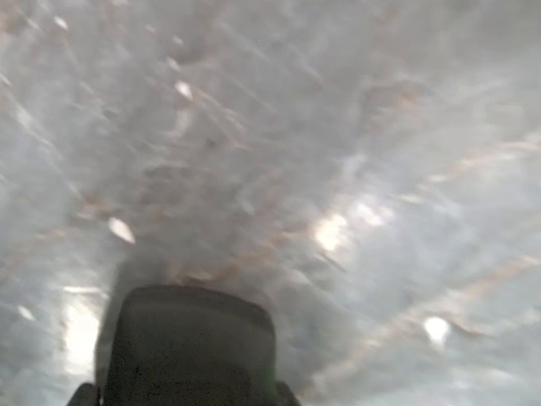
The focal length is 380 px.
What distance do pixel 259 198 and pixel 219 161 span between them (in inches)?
0.48

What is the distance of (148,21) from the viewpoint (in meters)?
0.073

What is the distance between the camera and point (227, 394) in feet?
0.269

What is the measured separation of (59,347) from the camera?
8.9 cm

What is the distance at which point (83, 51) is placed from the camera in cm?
7.2

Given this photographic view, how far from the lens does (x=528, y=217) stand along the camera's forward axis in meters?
0.101

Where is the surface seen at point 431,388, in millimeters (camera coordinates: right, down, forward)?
(39, 43, 111)

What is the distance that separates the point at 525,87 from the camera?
0.091 metres

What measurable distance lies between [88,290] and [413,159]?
0.260 feet

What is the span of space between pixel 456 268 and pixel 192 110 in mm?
70

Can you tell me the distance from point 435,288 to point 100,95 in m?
0.088

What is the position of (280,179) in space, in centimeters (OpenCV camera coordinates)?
(0.1, -0.5, 8.8)

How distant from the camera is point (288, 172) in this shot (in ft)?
0.287

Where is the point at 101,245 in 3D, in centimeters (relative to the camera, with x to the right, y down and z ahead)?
(-4.0, 0.9, 8.4)

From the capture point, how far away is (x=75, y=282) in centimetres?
8.5

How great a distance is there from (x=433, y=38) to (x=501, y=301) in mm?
60

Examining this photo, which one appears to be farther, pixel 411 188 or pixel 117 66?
pixel 411 188

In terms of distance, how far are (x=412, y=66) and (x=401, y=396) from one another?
0.251 ft

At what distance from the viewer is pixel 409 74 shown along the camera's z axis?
86mm
